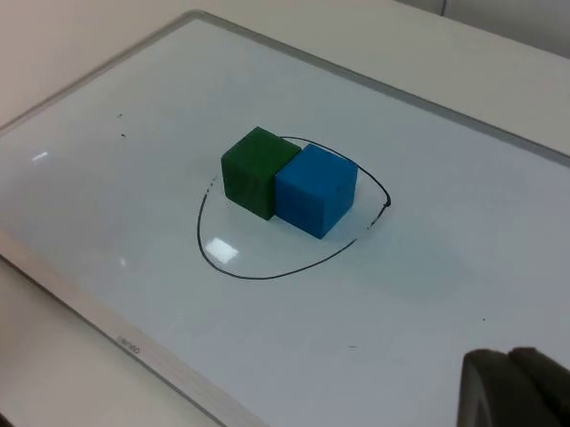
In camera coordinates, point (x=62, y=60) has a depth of 68.1 cm.
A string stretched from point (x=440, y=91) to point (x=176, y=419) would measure 44.6 cm.
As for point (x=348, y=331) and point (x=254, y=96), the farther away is point (x=254, y=96).
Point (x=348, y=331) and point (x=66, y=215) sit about 26.5 cm from each other.
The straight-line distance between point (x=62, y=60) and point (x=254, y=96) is 23.2 cm.
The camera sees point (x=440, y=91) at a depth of 64.6 cm.
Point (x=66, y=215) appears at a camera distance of 51.2 cm.
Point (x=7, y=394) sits 39.9 cm from the camera.
